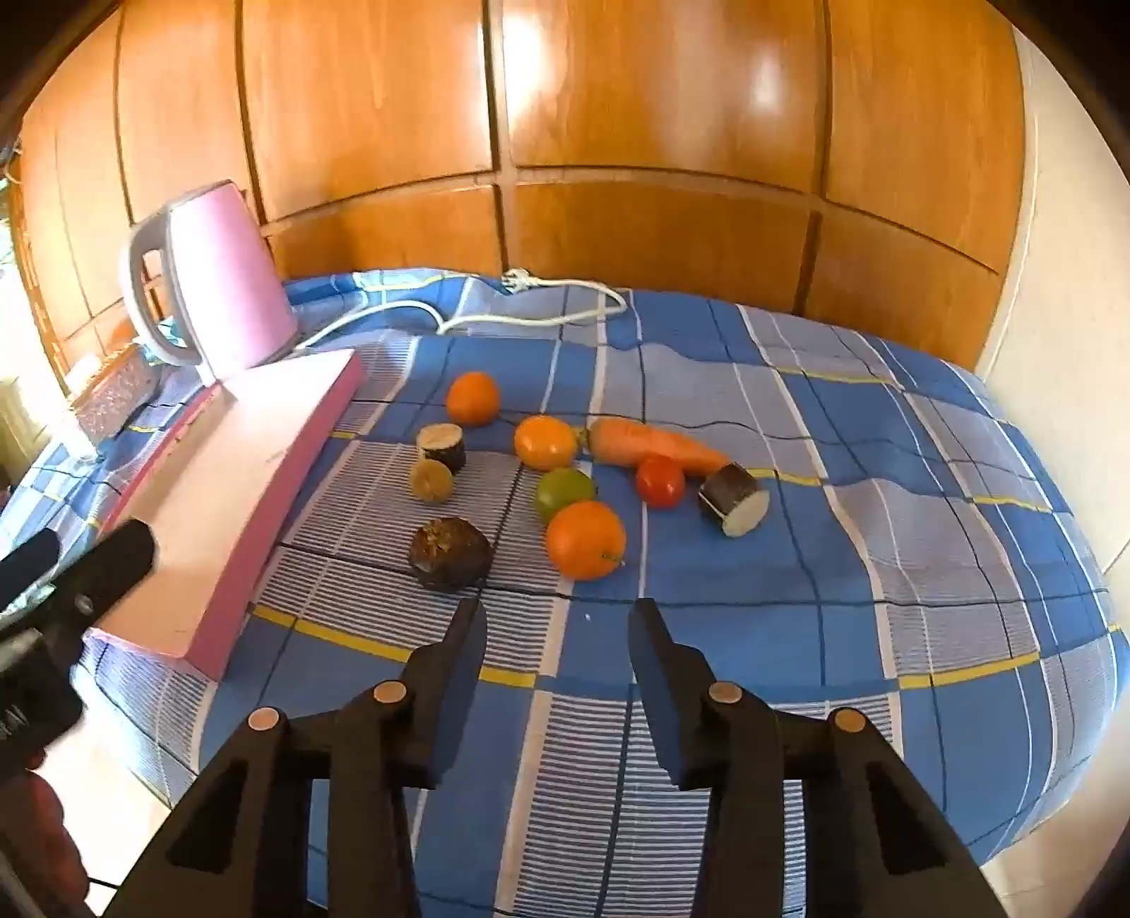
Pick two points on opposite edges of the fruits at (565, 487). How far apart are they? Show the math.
True size: about 3.4 cm
Edges: (533, 504), (589, 476)
Size in the image = sqrt((589 - 533)^2 + (504 - 476)^2) = 63 px
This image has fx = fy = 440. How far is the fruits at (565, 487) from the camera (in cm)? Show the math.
Depth = focal length * true size / size in the image = 440 * 3.4 / 63 = 23.7 cm
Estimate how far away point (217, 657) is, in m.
0.160
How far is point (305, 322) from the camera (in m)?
0.490
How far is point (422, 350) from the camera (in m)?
0.369
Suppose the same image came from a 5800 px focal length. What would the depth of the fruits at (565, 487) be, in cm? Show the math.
Depth = focal length * true size / size in the image = 5800 * 3.4 / 63 = 313.0 cm
